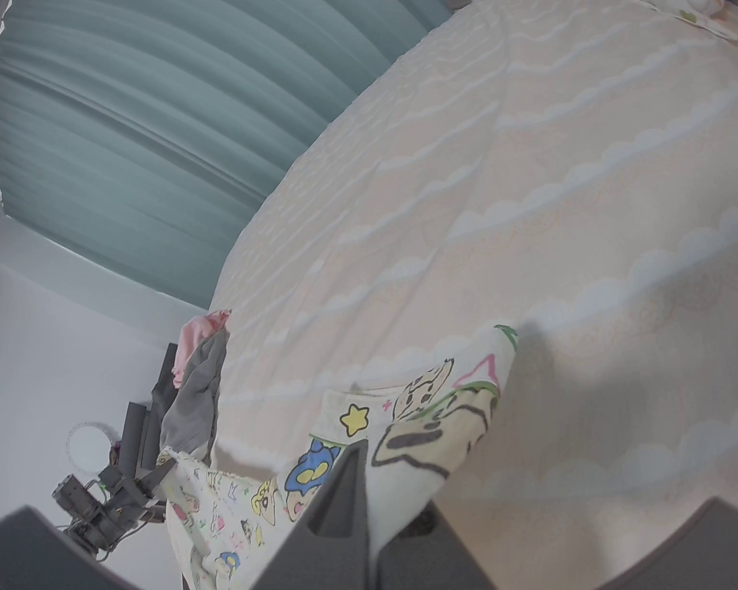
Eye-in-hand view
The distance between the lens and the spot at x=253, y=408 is 29 cm.
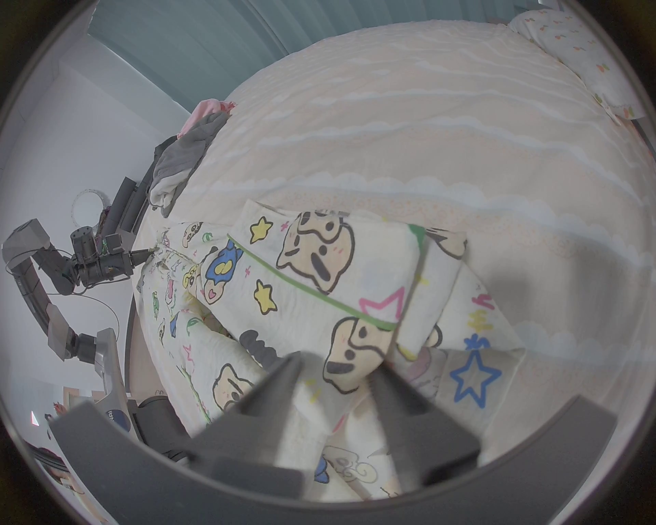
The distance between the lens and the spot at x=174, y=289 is 18 cm.
